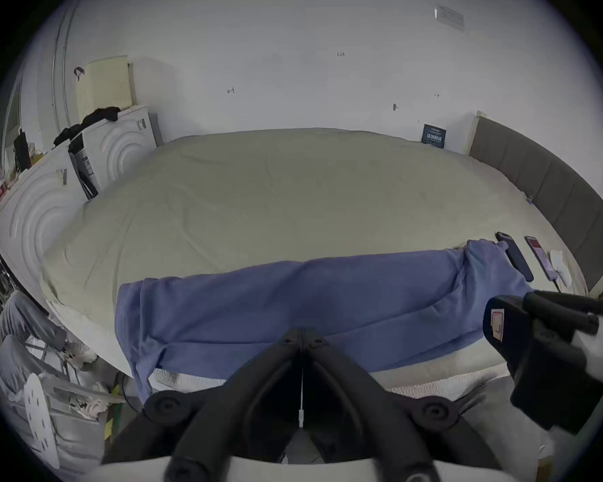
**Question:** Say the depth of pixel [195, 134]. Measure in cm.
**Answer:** 109.0

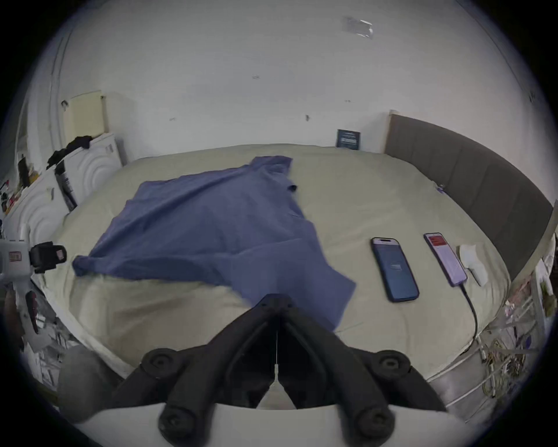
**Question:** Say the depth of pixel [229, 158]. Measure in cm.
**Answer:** 75.0

